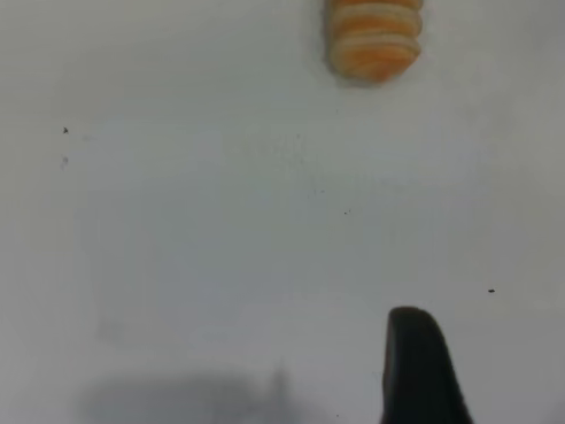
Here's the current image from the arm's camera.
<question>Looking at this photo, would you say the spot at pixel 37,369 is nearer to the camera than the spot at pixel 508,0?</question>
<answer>Yep</answer>
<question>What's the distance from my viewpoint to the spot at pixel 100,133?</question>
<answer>~18.3 inches</answer>
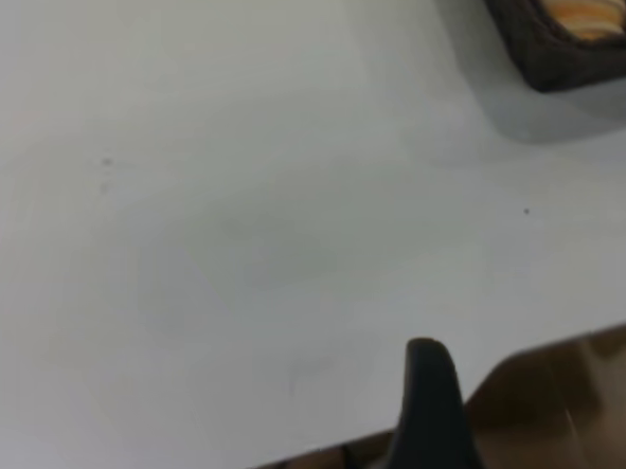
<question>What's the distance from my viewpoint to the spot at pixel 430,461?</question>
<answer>~3.4 inches</answer>
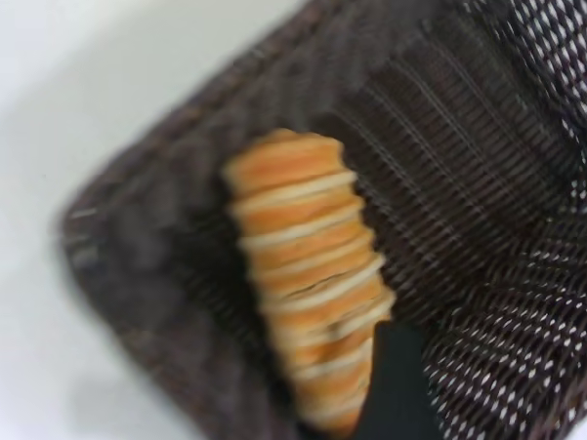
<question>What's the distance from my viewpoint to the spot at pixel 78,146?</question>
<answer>~12.6 inches</answer>
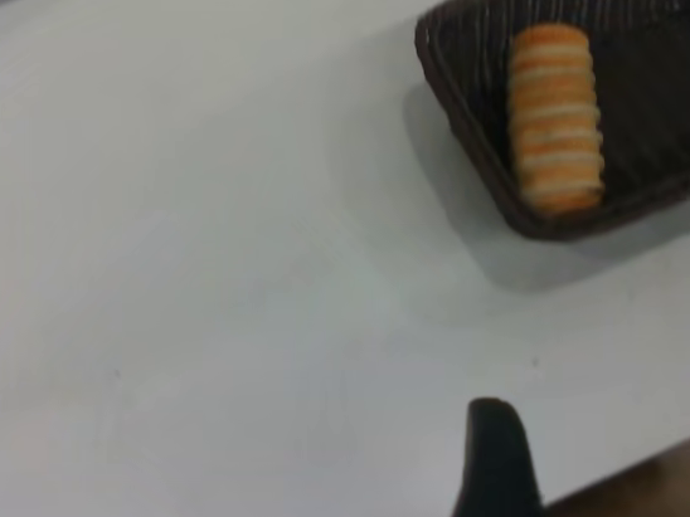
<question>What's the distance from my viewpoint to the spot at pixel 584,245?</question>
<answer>~22.3 inches</answer>
